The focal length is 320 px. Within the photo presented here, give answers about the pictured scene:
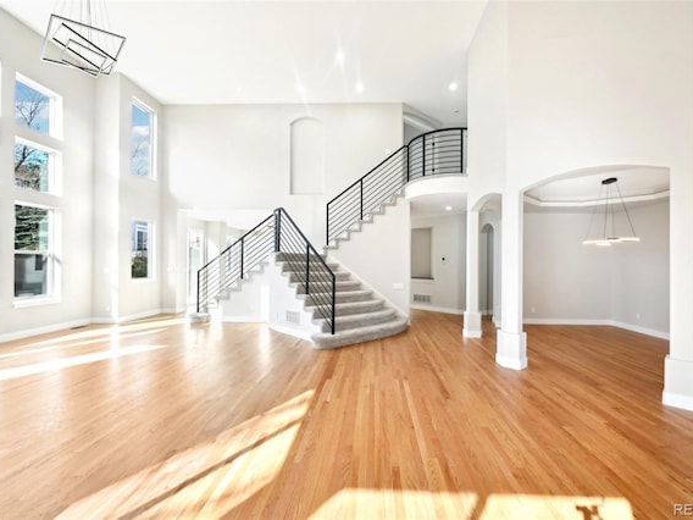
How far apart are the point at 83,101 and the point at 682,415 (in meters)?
11.1

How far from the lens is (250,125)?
8.99 m

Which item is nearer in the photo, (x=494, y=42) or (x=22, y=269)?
(x=494, y=42)

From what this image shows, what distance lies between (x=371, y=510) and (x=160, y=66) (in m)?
9.01

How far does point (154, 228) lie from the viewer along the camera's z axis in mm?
8815

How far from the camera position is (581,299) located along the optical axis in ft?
23.7

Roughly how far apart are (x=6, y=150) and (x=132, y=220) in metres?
2.52

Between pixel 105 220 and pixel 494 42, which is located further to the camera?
pixel 105 220

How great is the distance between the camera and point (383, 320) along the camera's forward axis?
21.0 feet

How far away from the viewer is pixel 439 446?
7.96 feet

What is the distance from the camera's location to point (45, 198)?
6.51 meters

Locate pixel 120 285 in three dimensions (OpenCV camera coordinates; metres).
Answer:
(-5.09, 0.57, 7.56)

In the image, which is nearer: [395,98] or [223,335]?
[223,335]

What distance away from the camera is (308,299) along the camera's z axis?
19.5ft

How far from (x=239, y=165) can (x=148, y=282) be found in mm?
3842

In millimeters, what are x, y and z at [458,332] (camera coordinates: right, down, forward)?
(2314, 1495, 6517)

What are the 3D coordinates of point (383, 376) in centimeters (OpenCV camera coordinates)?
(47, 144, 395)

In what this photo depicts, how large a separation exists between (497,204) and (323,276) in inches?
153

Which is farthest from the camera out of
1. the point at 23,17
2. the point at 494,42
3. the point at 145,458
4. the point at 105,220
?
the point at 105,220

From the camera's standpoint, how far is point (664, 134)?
10.6 ft

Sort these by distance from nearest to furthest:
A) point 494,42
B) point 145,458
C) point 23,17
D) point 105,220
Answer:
point 145,458, point 494,42, point 23,17, point 105,220

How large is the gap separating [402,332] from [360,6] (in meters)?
5.94

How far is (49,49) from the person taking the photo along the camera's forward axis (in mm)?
6616
